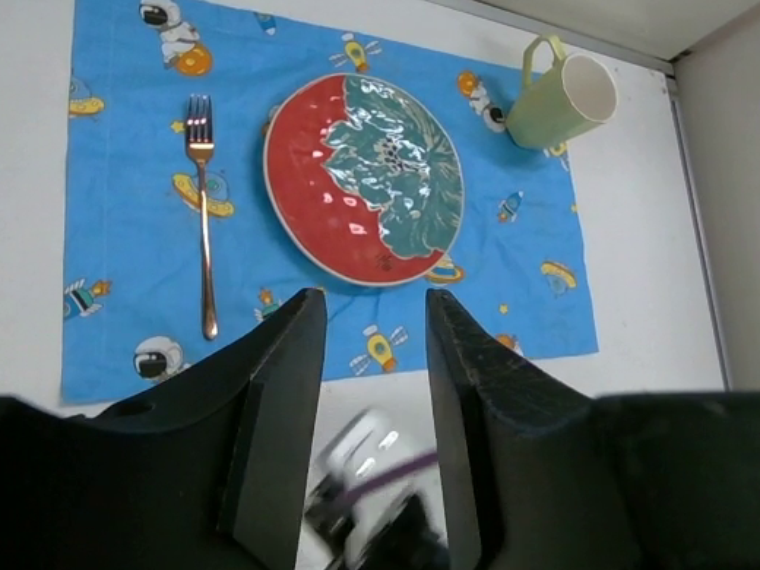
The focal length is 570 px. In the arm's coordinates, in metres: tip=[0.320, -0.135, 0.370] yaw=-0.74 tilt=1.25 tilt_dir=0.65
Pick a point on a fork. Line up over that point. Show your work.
Fork: pixel (200, 133)
Where the gripper would land: (175, 382)
Error right in the image ≈ -0.002 m
Error up in the image ≈ 0.213 m
Image right, in the arm's axes = (cos(yaw), sin(yaw)) = (cos(-0.74), sin(-0.74)) = (0.738, -0.674)
Image up, in the arm's axes = (-sin(yaw), cos(yaw)) = (0.674, 0.738)
Move = error right · image right + error up · image up = -0.002 · (0.738, -0.674) + 0.213 · (0.674, 0.738) = (0.142, 0.159) m
New position = tip + move = (0.320, -0.135) + (0.142, 0.159) = (0.462, 0.024) m
Distance to move = √(0.142² + 0.159²) = 0.213 m
Already lined up (within 0.02 m)? 0.213 ≥ 0.02, so no
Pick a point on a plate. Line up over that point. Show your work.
Plate: pixel (363, 170)
Where the gripper would land: (175, 382)
Error right in the image ≈ 0.155 m
Error up in the image ≈ 0.209 m
Image right, in the arm's axes = (cos(yaw), sin(yaw)) = (cos(-0.74), sin(-0.74)) = (0.738, -0.674)
Image up, in the arm's axes = (-sin(yaw), cos(yaw)) = (0.674, 0.738)
Move = error right · image right + error up · image up = 0.155 · (0.738, -0.674) + 0.209 · (0.674, 0.738) = (0.255, 0.050) m
New position = tip + move = (0.320, -0.135) + (0.255, 0.050) = (0.575, -0.085) m
Distance to move = √(0.255² + 0.050²) = 0.260 m
Already lined up (within 0.02 m)? 0.260 ≥ 0.02, so no
